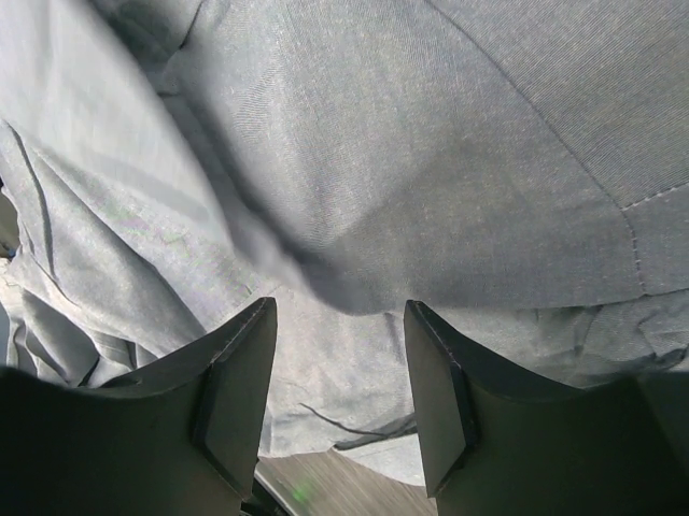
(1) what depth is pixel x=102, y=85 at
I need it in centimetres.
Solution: 17.7
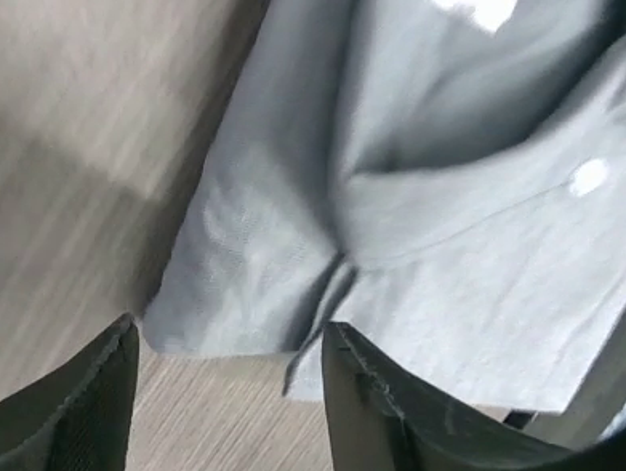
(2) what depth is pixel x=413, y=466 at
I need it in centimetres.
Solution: 7.6
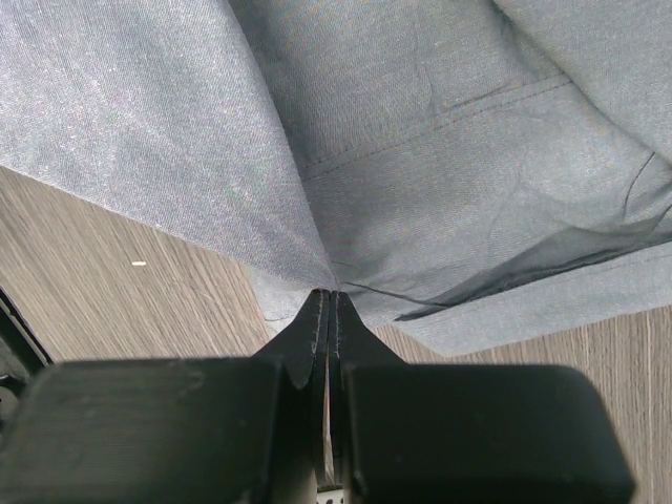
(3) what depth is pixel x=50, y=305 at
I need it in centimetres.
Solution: 25.9
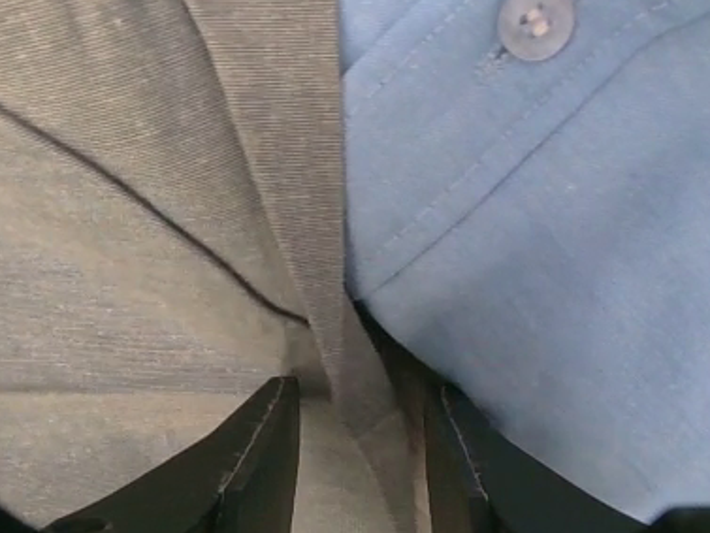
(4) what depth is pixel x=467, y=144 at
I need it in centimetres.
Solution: 11.4
